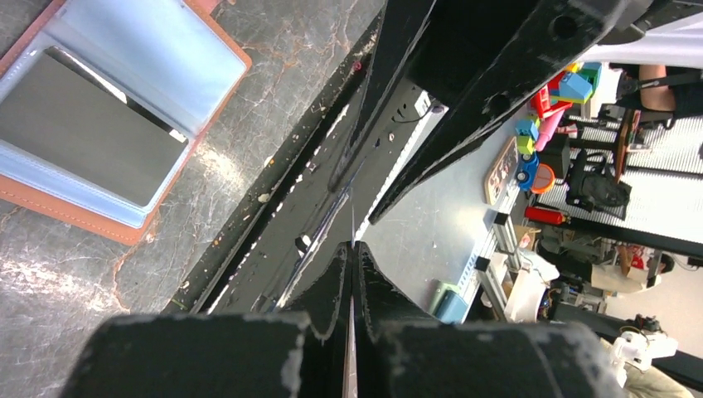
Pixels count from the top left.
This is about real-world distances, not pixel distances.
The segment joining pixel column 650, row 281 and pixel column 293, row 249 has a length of 451 centimeters.
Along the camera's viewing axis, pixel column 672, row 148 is 307 centimeters out.
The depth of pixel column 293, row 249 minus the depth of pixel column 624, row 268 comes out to -338 centimeters.
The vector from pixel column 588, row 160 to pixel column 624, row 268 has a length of 125 centimeters.
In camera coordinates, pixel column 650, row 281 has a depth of 360 centimeters.
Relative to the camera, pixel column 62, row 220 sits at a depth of 20 centimeters.
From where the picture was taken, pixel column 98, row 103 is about 20 centimeters away.
